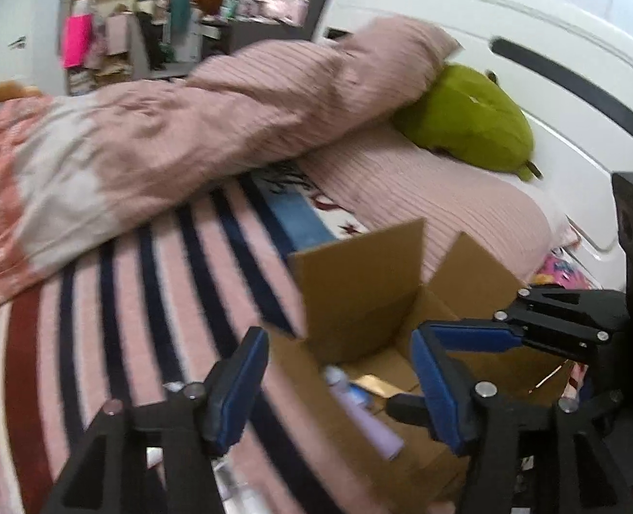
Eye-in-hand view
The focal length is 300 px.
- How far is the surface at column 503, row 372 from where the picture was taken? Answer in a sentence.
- Its depth is about 8.0 inches.
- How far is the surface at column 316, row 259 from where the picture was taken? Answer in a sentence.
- Its depth is about 7.7 inches.
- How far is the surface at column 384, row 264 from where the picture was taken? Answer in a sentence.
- Its depth is about 9.2 inches.
